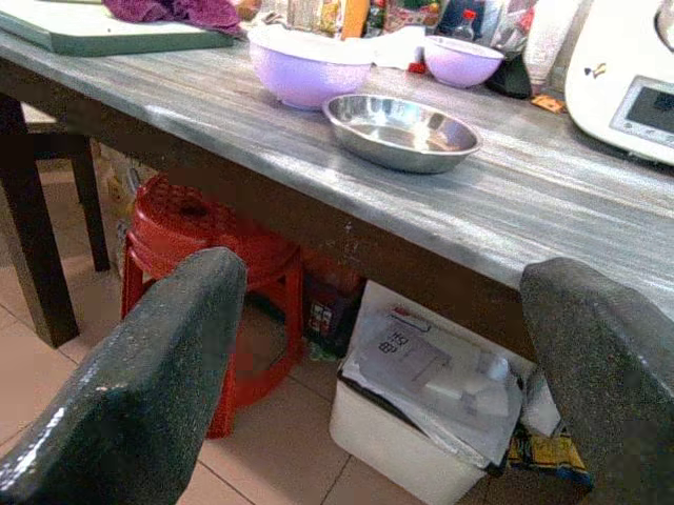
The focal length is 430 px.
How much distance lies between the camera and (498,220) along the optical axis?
0.344 meters

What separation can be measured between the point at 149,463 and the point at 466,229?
0.952 ft

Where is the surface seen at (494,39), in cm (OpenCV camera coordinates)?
(31.5, -41.1, 84.4)

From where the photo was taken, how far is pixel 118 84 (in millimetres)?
455

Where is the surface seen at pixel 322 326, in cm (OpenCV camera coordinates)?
(-3.4, 21.3, 113.3)

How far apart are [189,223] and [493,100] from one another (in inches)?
22.28

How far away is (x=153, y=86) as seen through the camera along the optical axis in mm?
467

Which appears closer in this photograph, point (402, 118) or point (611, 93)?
point (402, 118)

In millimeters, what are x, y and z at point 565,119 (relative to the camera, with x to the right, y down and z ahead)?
(386, -213, 715)

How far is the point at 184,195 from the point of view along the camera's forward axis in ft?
2.588

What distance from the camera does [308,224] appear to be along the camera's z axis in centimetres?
38.1

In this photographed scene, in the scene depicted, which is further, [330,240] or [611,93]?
[611,93]

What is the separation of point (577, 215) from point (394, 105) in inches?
8.66

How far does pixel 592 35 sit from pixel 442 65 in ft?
0.746

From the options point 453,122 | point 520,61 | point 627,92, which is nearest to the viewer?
point 453,122

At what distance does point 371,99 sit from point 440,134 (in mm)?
86

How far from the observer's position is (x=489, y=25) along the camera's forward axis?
2.766 feet

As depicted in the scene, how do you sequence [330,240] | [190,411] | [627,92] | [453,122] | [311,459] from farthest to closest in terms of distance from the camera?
[311,459], [627,92], [453,122], [330,240], [190,411]

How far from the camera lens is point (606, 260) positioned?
1.048 ft

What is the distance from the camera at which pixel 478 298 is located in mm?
316

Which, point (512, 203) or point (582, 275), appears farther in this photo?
point (512, 203)

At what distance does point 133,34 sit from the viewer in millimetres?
562

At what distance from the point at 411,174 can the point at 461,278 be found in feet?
0.393
